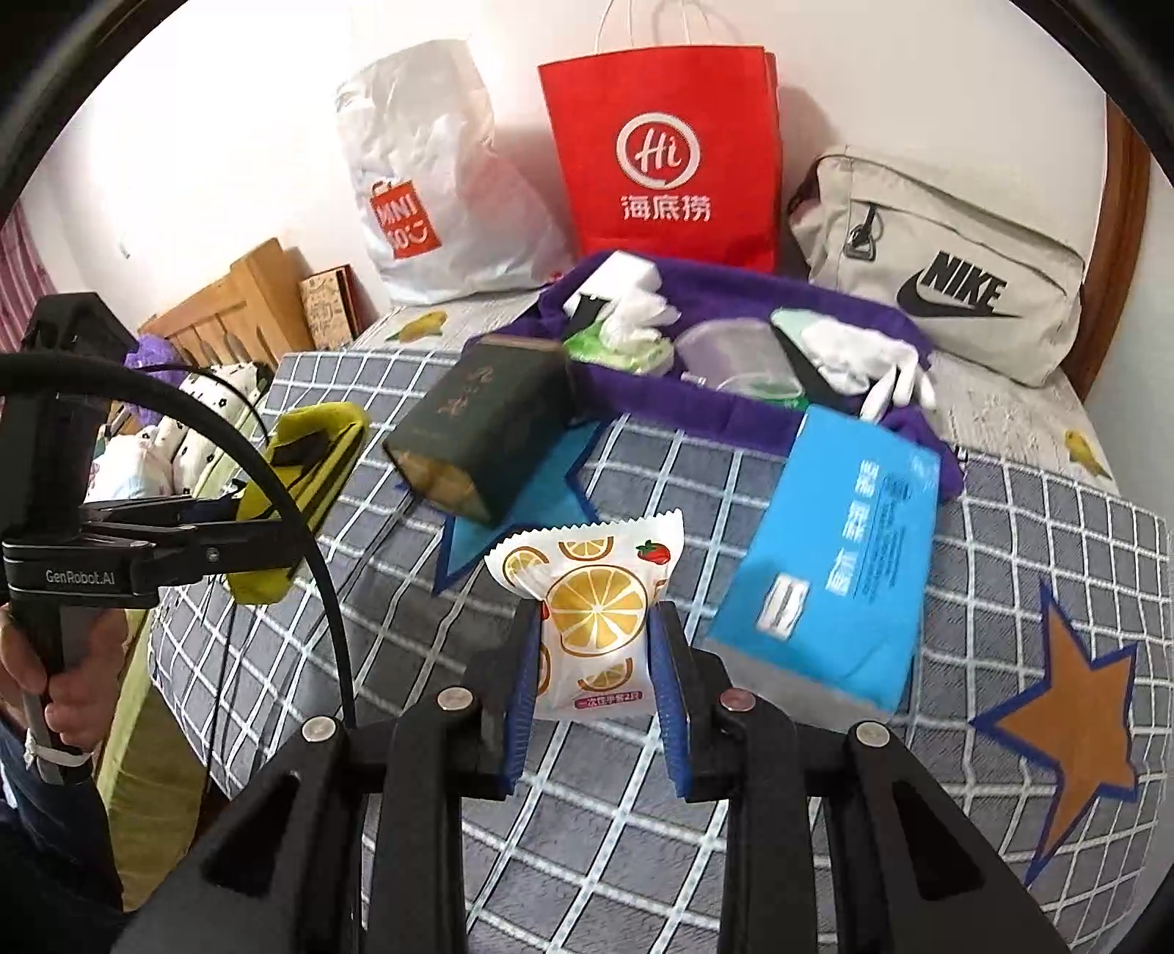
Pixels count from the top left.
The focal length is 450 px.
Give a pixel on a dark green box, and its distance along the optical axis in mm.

(478, 426), 256mm

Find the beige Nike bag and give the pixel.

(947, 265)

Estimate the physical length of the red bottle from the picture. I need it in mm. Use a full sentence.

I don't see a red bottle.

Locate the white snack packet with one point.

(595, 610)

